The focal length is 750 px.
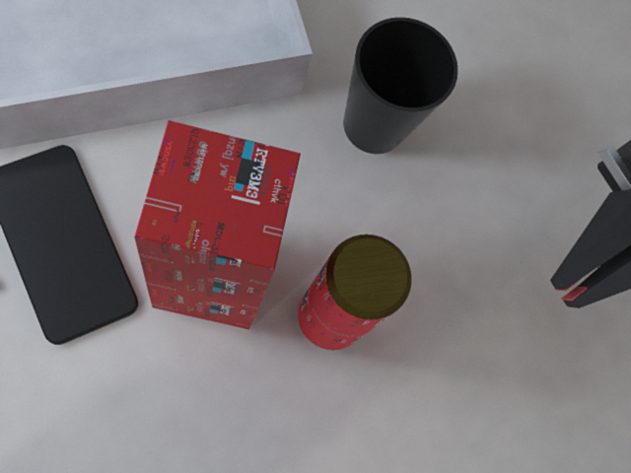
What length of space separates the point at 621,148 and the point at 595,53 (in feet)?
0.62

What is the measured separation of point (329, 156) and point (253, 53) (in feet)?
0.35

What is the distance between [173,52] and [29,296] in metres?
0.23

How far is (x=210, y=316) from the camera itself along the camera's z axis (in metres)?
0.54

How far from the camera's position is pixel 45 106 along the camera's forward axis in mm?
530

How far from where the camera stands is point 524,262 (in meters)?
0.61

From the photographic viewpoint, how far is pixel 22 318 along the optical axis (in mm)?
539

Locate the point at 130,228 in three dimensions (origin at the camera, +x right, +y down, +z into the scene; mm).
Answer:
(-141, -6, 570)

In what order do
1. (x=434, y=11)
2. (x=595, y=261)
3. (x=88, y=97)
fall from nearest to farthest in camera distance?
1. (x=595, y=261)
2. (x=88, y=97)
3. (x=434, y=11)

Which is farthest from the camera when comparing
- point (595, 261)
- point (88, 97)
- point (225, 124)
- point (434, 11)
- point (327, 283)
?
point (434, 11)

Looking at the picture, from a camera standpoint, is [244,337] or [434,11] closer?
[244,337]

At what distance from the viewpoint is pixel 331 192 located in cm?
60.4

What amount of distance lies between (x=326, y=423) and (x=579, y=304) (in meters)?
0.20

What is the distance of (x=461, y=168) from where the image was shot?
0.63m

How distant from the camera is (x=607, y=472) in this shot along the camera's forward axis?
57.3 cm

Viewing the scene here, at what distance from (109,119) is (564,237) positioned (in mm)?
380

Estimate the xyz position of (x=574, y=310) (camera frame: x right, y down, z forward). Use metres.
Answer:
(0.210, 0.060, 0.608)

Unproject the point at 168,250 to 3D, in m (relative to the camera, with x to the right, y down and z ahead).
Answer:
(-0.078, 0.008, 0.394)

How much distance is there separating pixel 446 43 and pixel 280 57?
0.399ft

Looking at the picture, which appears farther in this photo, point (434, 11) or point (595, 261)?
point (434, 11)

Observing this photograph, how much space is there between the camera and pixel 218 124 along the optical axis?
60.6cm

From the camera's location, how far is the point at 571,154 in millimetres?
650

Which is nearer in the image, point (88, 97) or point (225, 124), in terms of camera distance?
point (88, 97)
